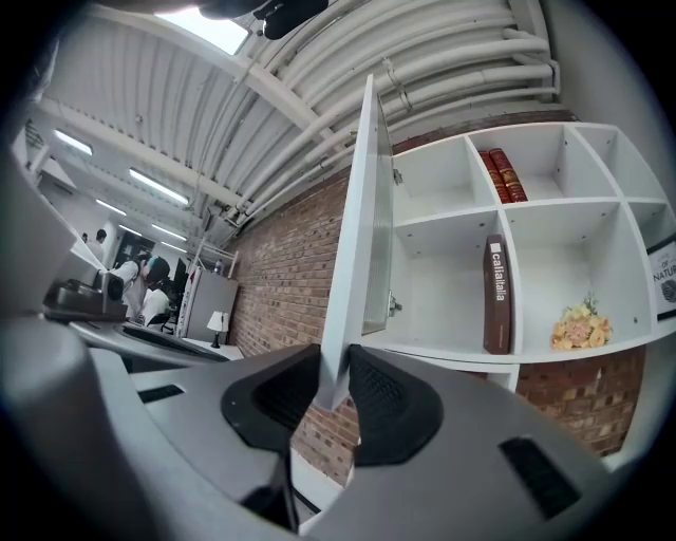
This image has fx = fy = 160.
Distance from the door near (355, 242) to the spot at (265, 253)?
Answer: It's about 1.87 meters.
How far is the spot at (299, 192) from where the picture was taken?
Answer: 1.73 meters from the camera.
Could you check which is nearer to the camera, the spot at (283, 249) or the door near (355, 242)?
Answer: The door near (355, 242), I think.
